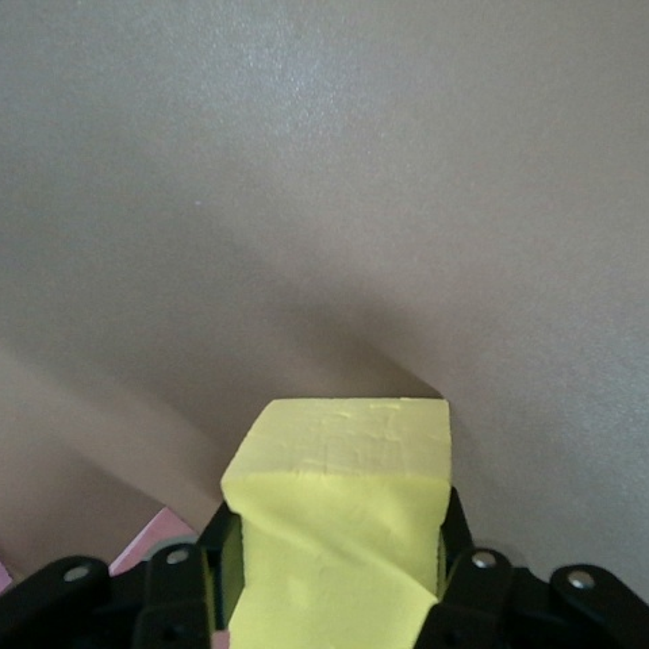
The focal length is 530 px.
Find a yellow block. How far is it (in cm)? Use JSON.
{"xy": [335, 483], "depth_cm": 13.4}
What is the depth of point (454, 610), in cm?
9.1
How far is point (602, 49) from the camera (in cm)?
16.0
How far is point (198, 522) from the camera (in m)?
0.20
